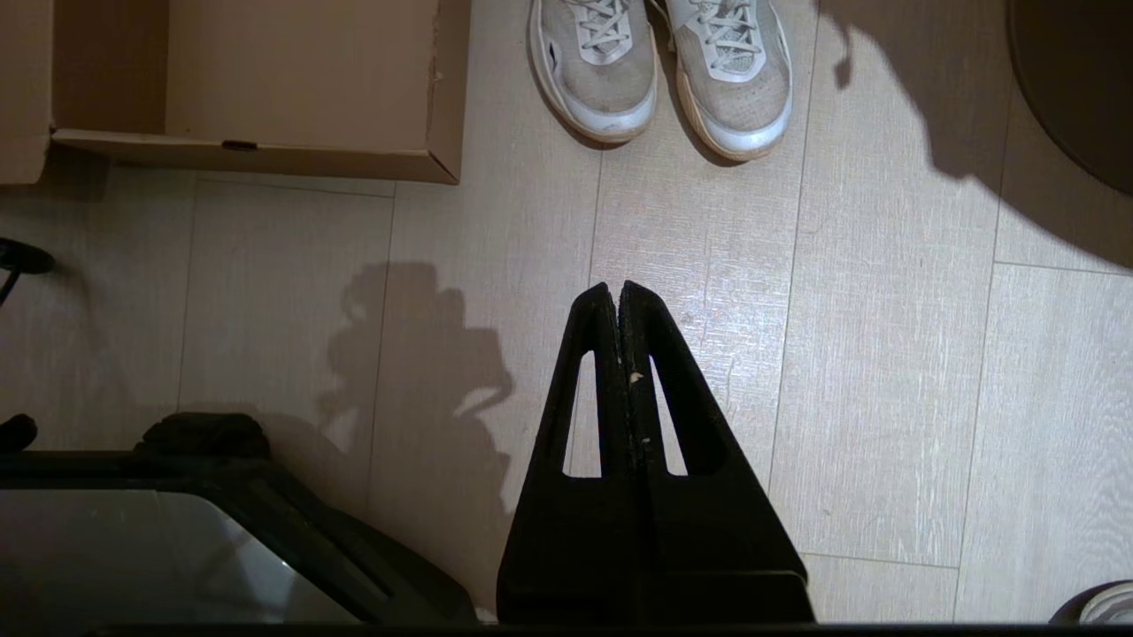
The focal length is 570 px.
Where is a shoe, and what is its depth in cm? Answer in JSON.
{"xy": [591, 45], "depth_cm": 52.1}
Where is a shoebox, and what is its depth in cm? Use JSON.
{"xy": [296, 87], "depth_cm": 57.5}
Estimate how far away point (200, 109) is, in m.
0.58
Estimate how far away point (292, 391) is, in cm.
58.7
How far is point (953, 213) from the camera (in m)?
0.57
